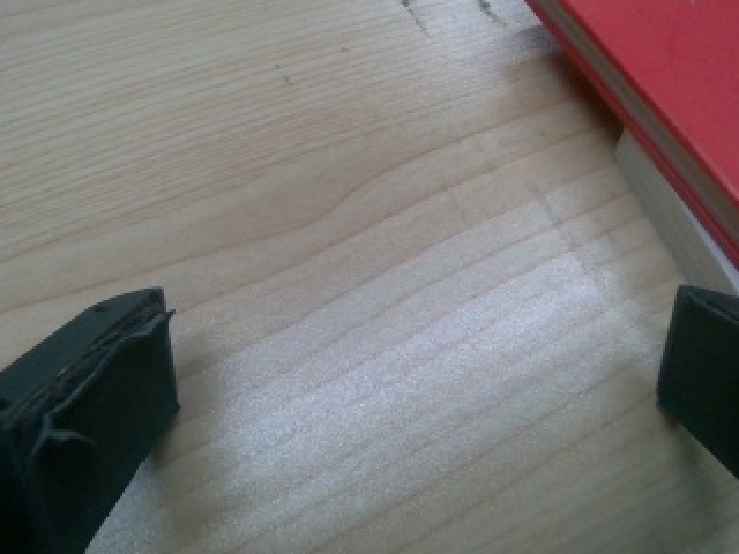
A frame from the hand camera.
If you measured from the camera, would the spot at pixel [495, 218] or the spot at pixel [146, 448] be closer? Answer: spot at pixel [146, 448]
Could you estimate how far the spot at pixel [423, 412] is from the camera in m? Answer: 0.096
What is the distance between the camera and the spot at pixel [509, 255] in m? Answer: 0.111
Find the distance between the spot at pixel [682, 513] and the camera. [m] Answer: 0.088
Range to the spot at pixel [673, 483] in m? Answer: 0.090
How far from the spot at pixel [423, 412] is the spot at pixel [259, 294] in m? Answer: 0.042
